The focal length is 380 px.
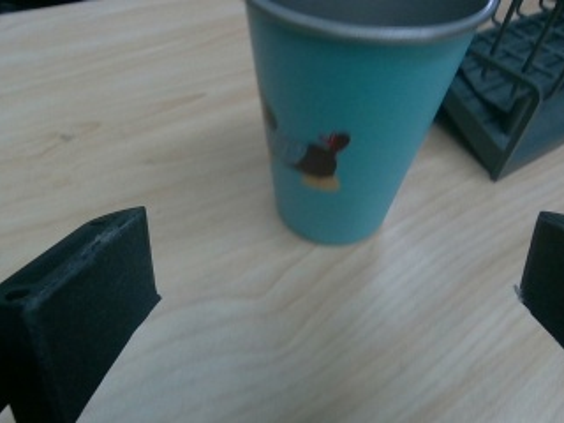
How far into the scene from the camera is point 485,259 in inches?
7.27

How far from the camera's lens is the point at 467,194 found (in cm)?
21.2

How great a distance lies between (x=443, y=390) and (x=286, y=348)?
0.064 meters

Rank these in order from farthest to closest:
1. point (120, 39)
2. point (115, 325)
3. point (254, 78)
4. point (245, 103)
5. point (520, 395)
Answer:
point (120, 39), point (254, 78), point (245, 103), point (520, 395), point (115, 325)

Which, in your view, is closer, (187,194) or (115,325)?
(115,325)

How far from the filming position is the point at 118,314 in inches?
2.91

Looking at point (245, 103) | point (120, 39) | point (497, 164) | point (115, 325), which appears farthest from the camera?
point (120, 39)

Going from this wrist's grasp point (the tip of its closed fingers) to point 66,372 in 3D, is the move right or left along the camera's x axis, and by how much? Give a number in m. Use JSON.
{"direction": "left", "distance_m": 0.049}

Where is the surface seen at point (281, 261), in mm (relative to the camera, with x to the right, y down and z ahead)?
(0, 24, 185)

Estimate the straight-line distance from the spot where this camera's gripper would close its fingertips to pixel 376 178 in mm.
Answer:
49

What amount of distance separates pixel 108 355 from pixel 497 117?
0.232m

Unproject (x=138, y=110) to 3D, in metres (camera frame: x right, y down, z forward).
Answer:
(-0.097, -0.068, 0.263)

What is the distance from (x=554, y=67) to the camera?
0.790ft

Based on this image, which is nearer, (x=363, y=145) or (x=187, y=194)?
(x=363, y=145)

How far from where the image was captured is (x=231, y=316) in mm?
168

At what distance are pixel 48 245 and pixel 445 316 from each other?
0.190m

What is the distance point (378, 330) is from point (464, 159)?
0.130 m

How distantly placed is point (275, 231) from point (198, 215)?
0.042m

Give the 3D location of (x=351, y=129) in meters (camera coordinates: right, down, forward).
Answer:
(0.024, -0.028, 0.128)

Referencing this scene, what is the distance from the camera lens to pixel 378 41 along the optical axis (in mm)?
100

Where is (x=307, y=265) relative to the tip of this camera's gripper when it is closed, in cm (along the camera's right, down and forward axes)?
(-0.3, 1.8, 7.1)

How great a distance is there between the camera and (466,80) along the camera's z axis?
0.232m

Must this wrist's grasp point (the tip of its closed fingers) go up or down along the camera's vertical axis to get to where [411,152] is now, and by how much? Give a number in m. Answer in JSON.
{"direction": "up", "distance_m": 0.031}

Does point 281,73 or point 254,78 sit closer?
point 281,73

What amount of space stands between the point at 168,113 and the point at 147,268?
199mm

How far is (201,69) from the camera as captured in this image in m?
0.297

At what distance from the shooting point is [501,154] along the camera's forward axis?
208 mm
